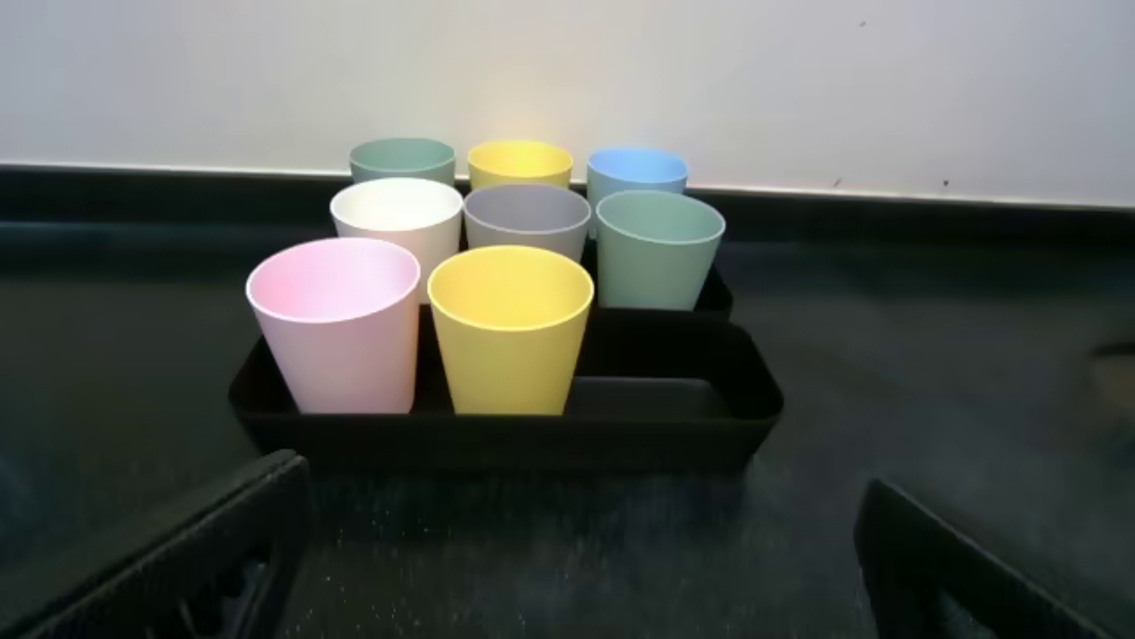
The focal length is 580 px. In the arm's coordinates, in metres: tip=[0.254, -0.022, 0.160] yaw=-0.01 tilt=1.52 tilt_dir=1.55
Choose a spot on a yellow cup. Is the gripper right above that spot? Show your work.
Yellow cup: at (509, 291)
Spot straight below the gripper: below the image
Offset right in the image: about -0.031 m
Offset up in the image: about 0.195 m
Image right, in the arm's axes = (cos(yaw), sin(yaw)) = (cos(-0.01), sin(-0.01)) = (1.000, -0.010)
Image up, in the arm's axes = (-sin(yaw), cos(yaw)) = (0.010, 1.000)
Move = offset right * image right + offset up * image up = -0.031 * (1.000, -0.010) + 0.195 * (0.010, 1.000) = (-0.029, 0.195) m
Target = tip + move = (0.254, -0.022) + (-0.029, 0.195) = (0.225, 0.173) m
Length of the move = sqrt((-0.029)^2 + 0.195^2) = 0.197 m
Lined up (within 0.02 m)? 0.197 >= 0.02, so no
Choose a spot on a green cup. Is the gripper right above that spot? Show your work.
Green cup: at (676, 228)
Spot straight below the gripper: below the image
Offset right in the image: about 0.066 m
Offset up in the image: about 0.299 m
Image right, in the arm's axes = (cos(yaw), sin(yaw)) = (cos(-0.01), sin(-0.01)) = (1.000, -0.010)
Image up, in the arm's axes = (-sin(yaw), cos(yaw)) = (0.010, 1.000)
Move = offset right * image right + offset up * image up = 0.066 * (1.000, -0.010) + 0.299 * (0.010, 1.000) = (0.069, 0.298) m
Target = tip + move = (0.254, -0.022) + (0.069, 0.298) = (0.323, 0.276) m
Length of the move = sqrt(0.069^2 + 0.298^2) = 0.306 m
Lined up (within 0.02 m)? 0.306 >= 0.02, so no
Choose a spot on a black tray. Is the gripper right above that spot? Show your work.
Black tray: at (676, 402)
Spot straight below the gripper: below the image
Offset right in the image: about 0.068 m
Offset up in the image: about 0.209 m
Image right, in the arm's axes = (cos(yaw), sin(yaw)) = (cos(-0.01), sin(-0.01)) = (1.000, -0.010)
Image up, in the arm's axes = (-sin(yaw), cos(yaw)) = (0.010, 1.000)
Move = offset right * image right + offset up * image up = 0.068 * (1.000, -0.010) + 0.209 * (0.010, 1.000) = (0.070, 0.208) m
Target = tip + move = (0.254, -0.022) + (0.070, 0.208) = (0.324, 0.186) m
Length of the move = sqrt(0.070^2 + 0.208^2) = 0.219 m
Lined up (within 0.02 m)? 0.219 >= 0.02, so no
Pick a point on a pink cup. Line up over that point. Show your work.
Pink cup: at (332, 290)
Spot straight below the gripper: below the image
Offset right in the image: about -0.120 m
Offset up in the image: about 0.186 m
Image right, in the arm's axes = (cos(yaw), sin(yaw)) = (cos(-0.01), sin(-0.01)) = (1.000, -0.010)
Image up, in the arm's axes = (-sin(yaw), cos(yaw)) = (0.010, 1.000)
Move = offset right * image right + offset up * image up = -0.120 * (1.000, -0.010) + 0.186 * (0.010, 1.000) = (-0.118, 0.187) m
Target = tip + move = (0.254, -0.022) + (-0.118, 0.187) = (0.136, 0.165) m
Length of the move = sqrt((-0.118)^2 + 0.187^2) = 0.221 m
Lined up before moving (within 0.02 m)? 0.221 >= 0.02, so no
